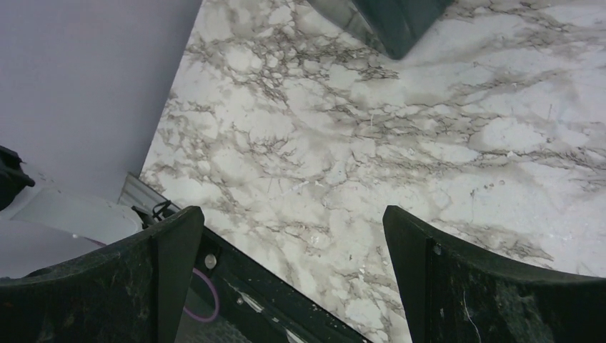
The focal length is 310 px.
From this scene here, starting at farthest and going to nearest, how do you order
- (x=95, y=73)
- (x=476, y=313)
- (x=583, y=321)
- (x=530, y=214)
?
1. (x=95, y=73)
2. (x=530, y=214)
3. (x=476, y=313)
4. (x=583, y=321)

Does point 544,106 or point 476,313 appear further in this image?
point 544,106

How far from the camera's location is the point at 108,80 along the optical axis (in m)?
0.69

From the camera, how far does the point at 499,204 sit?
386 mm

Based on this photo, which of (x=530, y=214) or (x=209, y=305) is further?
(x=209, y=305)

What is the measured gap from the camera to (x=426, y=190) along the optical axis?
434mm

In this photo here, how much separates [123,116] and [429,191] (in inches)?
27.84

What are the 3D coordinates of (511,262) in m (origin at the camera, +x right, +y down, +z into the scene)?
(0.055, 0.024, 0.081)

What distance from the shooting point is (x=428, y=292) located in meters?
0.10

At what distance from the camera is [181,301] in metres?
0.13

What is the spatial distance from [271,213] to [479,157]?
1.127ft

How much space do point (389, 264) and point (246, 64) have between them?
0.48 metres

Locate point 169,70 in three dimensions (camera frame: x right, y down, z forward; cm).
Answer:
(-34.8, -26.5, 79.1)

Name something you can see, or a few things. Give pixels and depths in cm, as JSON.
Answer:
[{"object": "marble table", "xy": [400, 142], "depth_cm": 46.1}]

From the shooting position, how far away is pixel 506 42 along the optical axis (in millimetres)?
407

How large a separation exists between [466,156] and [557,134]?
10.1 centimetres

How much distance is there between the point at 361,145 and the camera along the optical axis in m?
0.49

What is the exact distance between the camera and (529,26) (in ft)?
1.30
